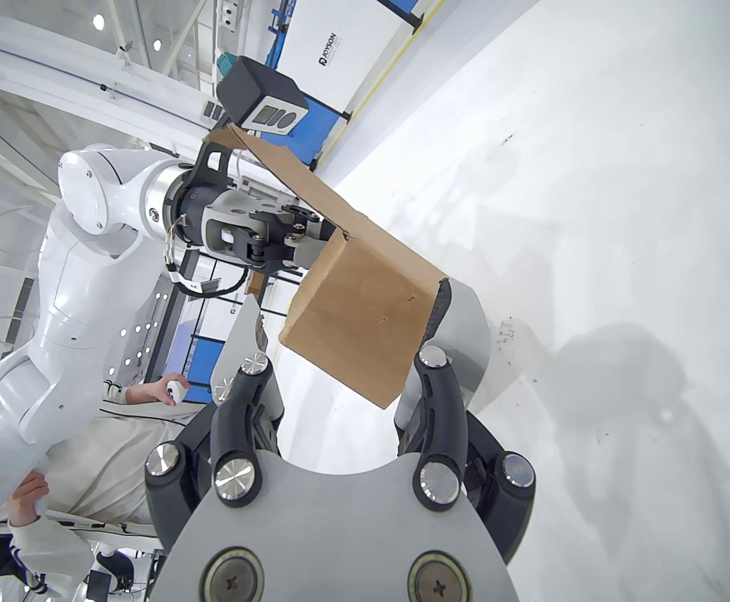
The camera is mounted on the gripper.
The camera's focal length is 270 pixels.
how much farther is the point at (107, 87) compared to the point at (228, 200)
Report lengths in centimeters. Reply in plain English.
I'd say 259.4 centimeters.
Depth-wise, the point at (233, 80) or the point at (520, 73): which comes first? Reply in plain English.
The point at (233, 80) is closer to the camera.
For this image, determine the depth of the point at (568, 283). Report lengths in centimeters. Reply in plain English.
15.4 centimeters.
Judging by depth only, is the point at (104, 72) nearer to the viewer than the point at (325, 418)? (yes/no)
No.
